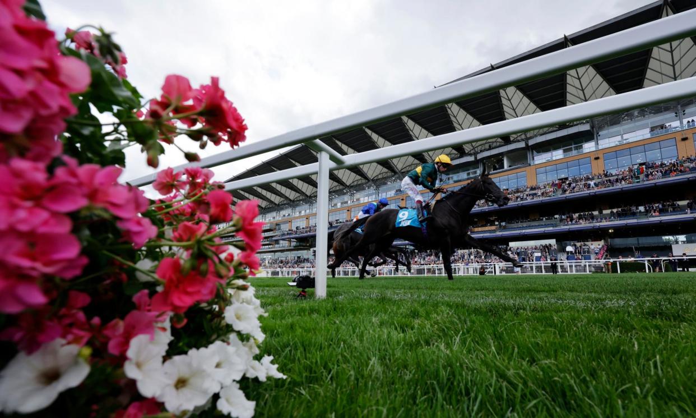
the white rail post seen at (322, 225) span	111.4 centimetres
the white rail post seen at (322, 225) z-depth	307.9 centimetres
